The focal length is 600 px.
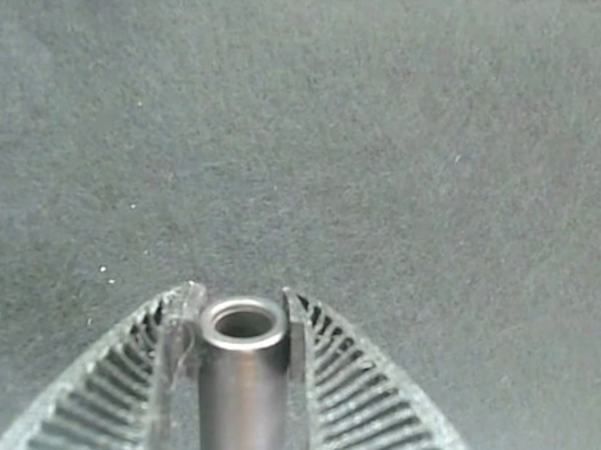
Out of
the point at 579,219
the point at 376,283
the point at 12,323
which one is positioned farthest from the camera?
the point at 579,219

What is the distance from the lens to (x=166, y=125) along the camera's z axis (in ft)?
0.644

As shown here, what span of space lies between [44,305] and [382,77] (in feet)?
0.530

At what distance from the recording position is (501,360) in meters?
0.247

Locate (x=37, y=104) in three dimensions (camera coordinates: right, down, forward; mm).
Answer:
(-80, -37, 178)

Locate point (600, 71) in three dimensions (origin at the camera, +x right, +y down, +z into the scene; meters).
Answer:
(0.160, -0.083, 0.336)

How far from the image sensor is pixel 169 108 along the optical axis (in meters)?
0.198

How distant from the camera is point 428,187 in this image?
0.825ft

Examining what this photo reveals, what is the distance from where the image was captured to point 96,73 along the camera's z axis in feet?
0.619

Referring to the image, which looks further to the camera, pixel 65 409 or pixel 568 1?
pixel 568 1

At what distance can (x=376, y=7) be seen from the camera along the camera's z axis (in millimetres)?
263

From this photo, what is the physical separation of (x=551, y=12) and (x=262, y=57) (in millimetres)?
187

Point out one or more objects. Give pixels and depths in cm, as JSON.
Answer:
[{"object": "held sleeve", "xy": [241, 398], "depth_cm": 11.8}]

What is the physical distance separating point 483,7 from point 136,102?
0.624 feet

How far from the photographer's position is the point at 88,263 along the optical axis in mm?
174

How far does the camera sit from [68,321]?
16.8 centimetres

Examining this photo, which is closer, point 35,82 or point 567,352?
point 35,82
